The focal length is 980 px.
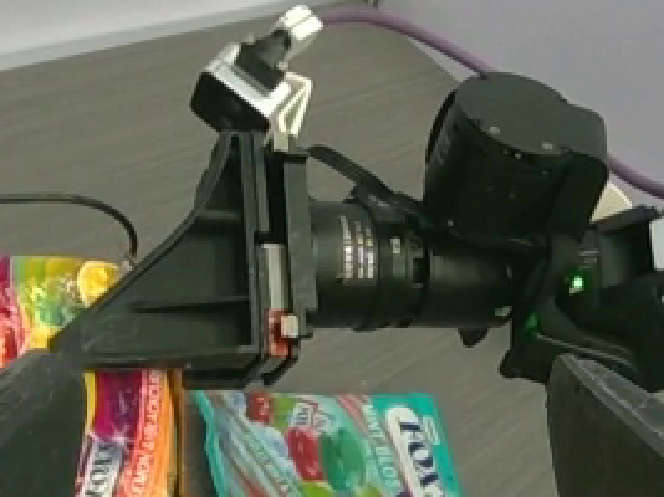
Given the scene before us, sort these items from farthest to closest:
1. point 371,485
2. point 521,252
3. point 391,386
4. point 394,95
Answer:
1. point 394,95
2. point 391,386
3. point 371,485
4. point 521,252

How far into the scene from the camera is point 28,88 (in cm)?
81.1

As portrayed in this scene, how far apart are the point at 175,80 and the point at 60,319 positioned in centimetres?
52.9

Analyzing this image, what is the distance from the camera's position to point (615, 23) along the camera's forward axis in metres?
0.922

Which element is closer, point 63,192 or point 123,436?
point 123,436

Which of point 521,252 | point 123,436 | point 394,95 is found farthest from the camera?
point 394,95

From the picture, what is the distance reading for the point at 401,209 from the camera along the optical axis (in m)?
0.431

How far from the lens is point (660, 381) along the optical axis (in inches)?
16.94

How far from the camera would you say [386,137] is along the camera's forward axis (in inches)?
35.87

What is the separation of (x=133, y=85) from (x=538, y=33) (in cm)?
41.2

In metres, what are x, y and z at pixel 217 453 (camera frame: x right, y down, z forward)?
(-0.069, 0.124, 0.593)

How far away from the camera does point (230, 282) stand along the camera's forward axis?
39.8 centimetres

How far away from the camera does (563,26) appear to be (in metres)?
0.963

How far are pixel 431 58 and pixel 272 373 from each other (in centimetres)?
68.9

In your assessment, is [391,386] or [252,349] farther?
[391,386]

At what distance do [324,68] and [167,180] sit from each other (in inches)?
10.08

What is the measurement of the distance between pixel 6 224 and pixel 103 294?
342mm

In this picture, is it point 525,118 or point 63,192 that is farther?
point 63,192

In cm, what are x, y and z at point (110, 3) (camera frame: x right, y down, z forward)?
(-20.3, -22.5, 89.6)

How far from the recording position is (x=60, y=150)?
768 millimetres

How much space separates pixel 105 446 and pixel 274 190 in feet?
0.407

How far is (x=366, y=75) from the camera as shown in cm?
97.7

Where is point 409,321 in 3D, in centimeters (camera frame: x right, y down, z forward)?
(3.4, 3.2, 43.3)
